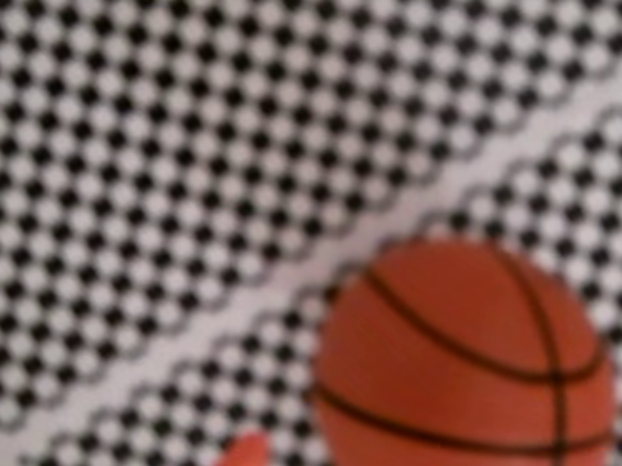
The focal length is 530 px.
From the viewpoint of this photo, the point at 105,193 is 5.5 inches away.
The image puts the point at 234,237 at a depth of 5.8 inches.
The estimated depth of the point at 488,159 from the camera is 5.2 inches.
